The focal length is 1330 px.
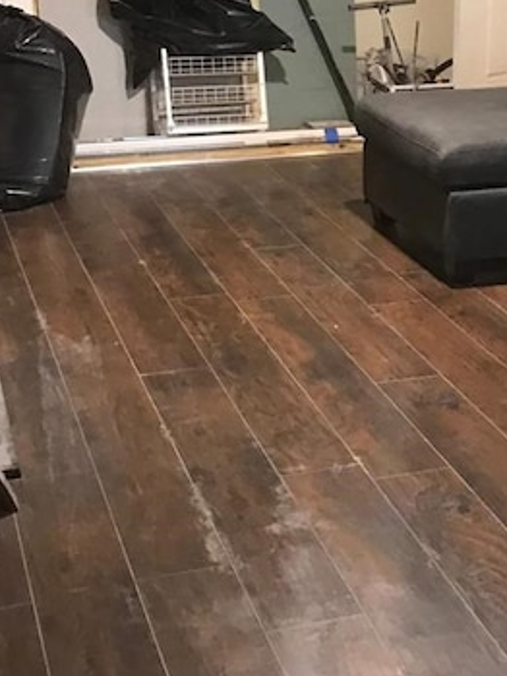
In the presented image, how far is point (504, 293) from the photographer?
13.5 ft

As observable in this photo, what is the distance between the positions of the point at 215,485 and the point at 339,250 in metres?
1.75

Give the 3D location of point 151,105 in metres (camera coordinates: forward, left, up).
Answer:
(5.99, 0.46, 1.05)

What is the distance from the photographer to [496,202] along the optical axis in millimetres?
4068

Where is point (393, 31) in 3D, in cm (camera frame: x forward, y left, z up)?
(651, -70, 152)

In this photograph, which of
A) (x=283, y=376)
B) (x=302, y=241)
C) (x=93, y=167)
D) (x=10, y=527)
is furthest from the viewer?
(x=93, y=167)

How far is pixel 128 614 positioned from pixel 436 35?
480cm

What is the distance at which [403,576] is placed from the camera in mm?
2572

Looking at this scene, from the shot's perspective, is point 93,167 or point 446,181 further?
point 93,167

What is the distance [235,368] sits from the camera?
3560 millimetres

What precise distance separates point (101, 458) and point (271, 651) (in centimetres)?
86

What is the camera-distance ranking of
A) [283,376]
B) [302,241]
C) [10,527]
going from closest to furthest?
[10,527] < [283,376] < [302,241]

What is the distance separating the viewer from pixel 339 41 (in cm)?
621

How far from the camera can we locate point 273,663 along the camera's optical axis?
233cm

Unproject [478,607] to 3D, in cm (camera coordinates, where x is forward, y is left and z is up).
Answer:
(246, -42, -50)

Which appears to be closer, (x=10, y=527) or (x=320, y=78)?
(x=10, y=527)

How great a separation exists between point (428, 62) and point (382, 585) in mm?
4477

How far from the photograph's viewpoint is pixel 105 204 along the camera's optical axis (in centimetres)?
518

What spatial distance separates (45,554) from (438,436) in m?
0.98

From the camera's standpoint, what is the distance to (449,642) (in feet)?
7.77

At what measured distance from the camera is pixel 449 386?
11.2 feet

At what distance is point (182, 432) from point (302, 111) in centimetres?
331

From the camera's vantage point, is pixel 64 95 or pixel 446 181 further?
pixel 64 95
